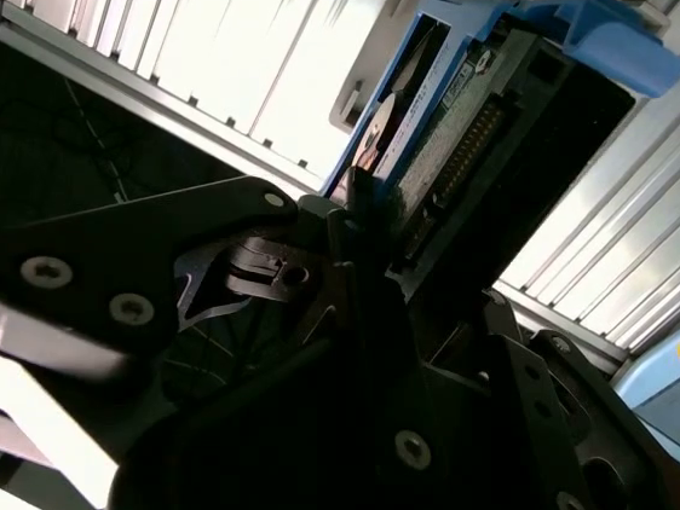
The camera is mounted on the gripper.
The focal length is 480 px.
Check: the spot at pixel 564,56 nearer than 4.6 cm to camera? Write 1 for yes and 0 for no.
0
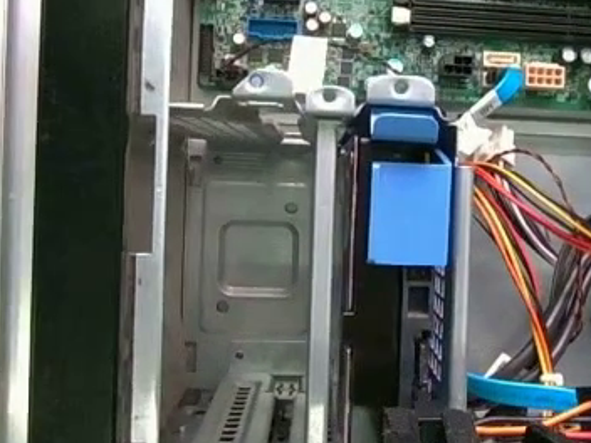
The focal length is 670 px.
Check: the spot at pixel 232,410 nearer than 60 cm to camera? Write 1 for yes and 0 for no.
1
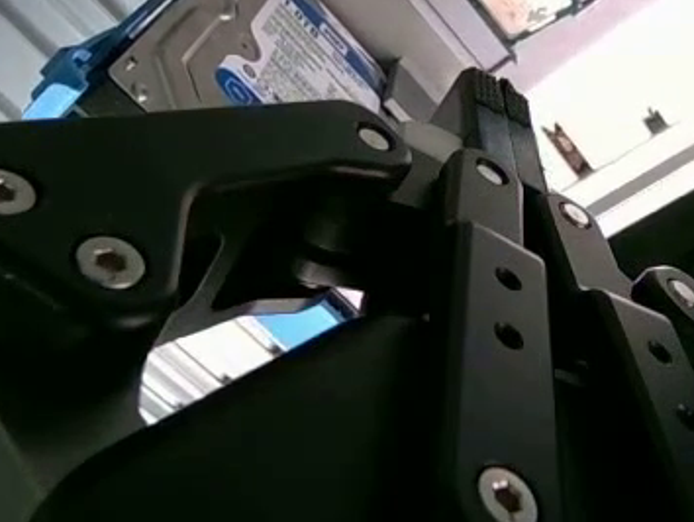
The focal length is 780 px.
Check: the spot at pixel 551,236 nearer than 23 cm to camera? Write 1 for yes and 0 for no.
1
